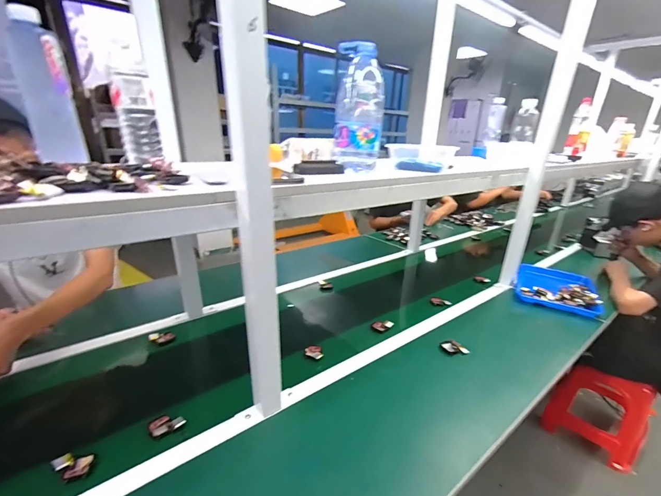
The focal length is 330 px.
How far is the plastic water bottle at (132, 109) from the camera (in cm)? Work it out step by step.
Edge pixels: (118, 37), (147, 162)
True size ≈ 22.9 cm
Size in pixels = √((147 - 118)² + (162 - 37)²) = 128 px
Depth = focal length × true size / size in pixels = 330 × 22.9 / 128 = 59.0 cm
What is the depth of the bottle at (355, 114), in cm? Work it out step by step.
Edge pixels: (363, 41), (356, 172)
True size ≈ 28.3 cm
Size in pixels = √((363 - 356)² + (172 - 41)²) = 131 px
Depth = focal length × true size / size in pixels = 330 × 28.3 / 131 = 71.3 cm
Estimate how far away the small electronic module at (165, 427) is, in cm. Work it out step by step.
Edge pixels: (148, 431), (186, 421)
True size ≈ 7.2 cm
Size in pixels = √((186 - 148)² + (431 - 421)²) = 39 px
Depth = focal length × true size / size in pixels = 330 × 7.2 / 39 = 60.9 cm
